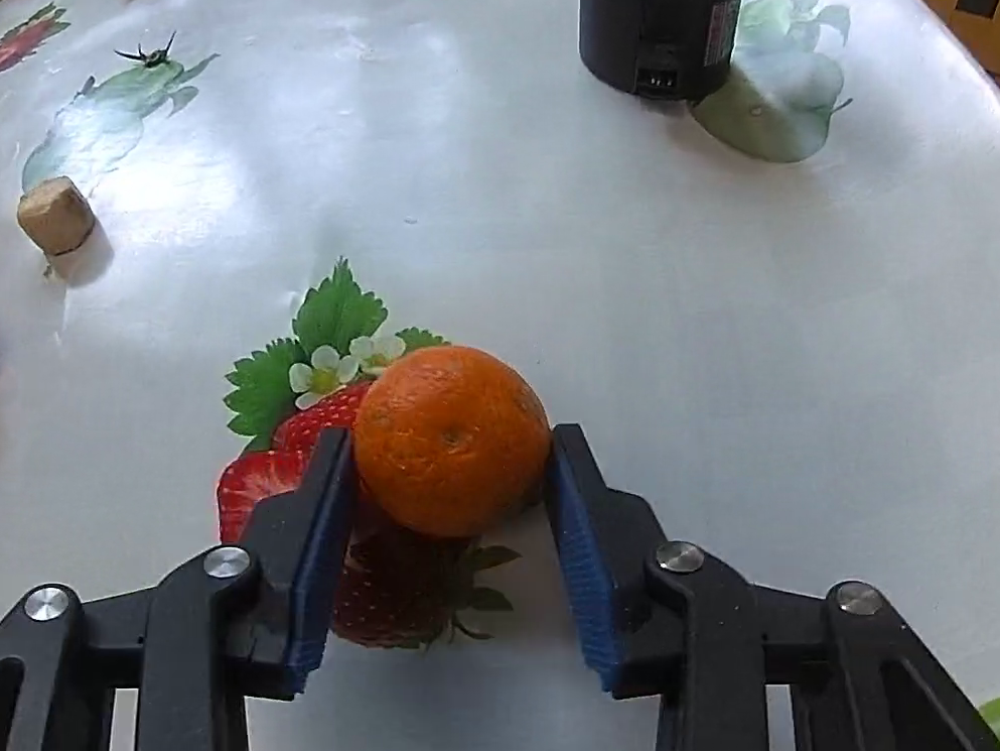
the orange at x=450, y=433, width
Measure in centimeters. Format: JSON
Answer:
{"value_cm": 3.6}
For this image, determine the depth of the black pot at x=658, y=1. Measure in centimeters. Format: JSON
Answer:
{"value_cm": 17.2}
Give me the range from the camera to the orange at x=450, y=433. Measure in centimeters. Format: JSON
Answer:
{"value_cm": 10.5}
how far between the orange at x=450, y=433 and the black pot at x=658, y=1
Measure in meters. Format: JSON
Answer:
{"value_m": 0.147}
